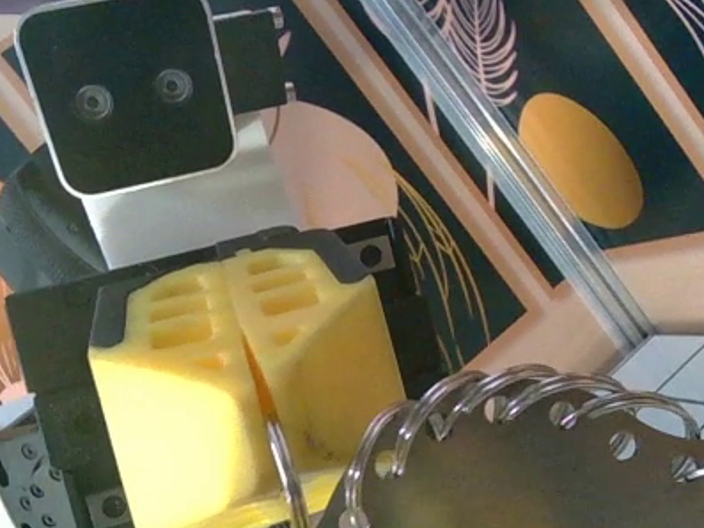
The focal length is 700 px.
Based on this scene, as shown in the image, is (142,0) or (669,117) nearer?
(142,0)

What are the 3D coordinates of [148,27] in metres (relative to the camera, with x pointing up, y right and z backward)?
(0.052, -0.045, -0.158)

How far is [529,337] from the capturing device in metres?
0.886

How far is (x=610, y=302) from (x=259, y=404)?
862 mm

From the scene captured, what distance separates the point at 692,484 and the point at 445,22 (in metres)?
0.791

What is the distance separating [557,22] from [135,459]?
0.674 meters

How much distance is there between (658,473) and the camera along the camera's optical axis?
0.347 feet

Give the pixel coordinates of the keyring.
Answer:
(467, 390)

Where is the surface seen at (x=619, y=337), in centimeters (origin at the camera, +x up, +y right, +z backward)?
(-9.5, 34.1, -89.8)

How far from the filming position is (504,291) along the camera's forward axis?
0.884 meters

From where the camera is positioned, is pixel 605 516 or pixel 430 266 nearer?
pixel 605 516

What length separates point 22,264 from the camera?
242 millimetres

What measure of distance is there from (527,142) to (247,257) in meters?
0.756

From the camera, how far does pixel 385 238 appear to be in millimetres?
189

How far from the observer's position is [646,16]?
0.601 m

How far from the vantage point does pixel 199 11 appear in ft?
0.524

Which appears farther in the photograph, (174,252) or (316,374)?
(174,252)

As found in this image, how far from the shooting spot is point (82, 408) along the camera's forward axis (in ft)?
0.535
